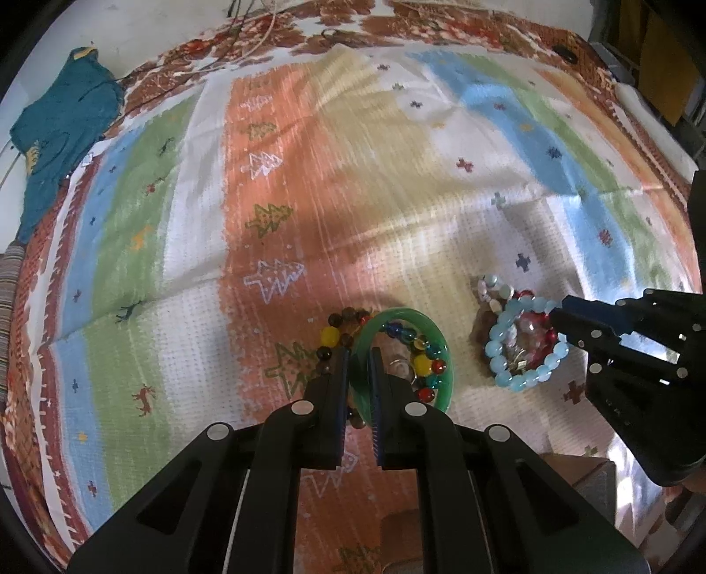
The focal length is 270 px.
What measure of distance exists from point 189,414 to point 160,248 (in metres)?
0.153

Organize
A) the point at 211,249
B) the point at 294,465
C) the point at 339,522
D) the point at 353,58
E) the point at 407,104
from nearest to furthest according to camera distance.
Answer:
the point at 294,465
the point at 339,522
the point at 211,249
the point at 407,104
the point at 353,58

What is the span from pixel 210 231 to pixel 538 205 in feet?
0.982

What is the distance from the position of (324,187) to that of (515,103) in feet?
1.118

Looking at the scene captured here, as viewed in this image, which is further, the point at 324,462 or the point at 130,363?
the point at 130,363

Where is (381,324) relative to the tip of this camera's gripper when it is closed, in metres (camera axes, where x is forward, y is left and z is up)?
(0.005, -0.012, 0.018)

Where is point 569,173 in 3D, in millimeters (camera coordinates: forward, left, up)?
(226, -251, 140)

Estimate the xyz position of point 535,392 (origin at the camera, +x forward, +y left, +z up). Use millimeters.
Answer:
(159, -131, -75)

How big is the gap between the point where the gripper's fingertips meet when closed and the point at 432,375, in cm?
5.8

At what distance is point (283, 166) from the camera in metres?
0.236

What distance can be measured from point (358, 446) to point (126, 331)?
8.21 inches

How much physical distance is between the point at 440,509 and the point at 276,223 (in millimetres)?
219

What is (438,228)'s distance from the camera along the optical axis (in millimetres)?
198

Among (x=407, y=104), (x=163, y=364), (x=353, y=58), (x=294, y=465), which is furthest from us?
(x=353, y=58)

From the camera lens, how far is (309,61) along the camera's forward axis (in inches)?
13.09

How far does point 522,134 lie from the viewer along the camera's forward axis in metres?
0.256

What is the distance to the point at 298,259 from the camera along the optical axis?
0.192 meters

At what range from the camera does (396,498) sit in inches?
5.51

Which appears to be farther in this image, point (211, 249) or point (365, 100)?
point (365, 100)

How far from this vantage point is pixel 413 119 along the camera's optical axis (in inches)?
10.11

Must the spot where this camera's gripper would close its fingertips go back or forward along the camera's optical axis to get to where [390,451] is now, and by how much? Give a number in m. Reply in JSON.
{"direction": "back", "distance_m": 0.066}

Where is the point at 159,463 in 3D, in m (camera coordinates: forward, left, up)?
(0.136, 0.154, -0.134)

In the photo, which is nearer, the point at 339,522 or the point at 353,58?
the point at 339,522

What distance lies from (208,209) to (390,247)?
0.568 feet

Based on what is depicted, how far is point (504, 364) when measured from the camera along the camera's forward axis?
0.159m

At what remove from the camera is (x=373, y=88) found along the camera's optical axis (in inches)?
11.24

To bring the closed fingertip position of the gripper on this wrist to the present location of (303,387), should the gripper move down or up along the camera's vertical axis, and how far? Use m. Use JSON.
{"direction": "down", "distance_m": 0.027}
